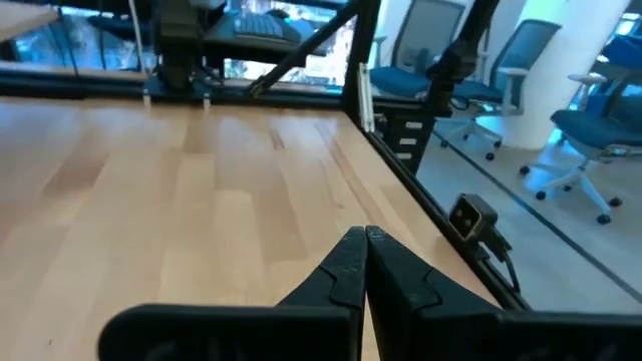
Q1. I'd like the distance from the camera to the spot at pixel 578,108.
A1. 2553 mm from the camera.

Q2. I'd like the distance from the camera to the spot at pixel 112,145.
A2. 469 mm from the camera.

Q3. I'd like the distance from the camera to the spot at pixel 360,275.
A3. 71 mm from the camera.

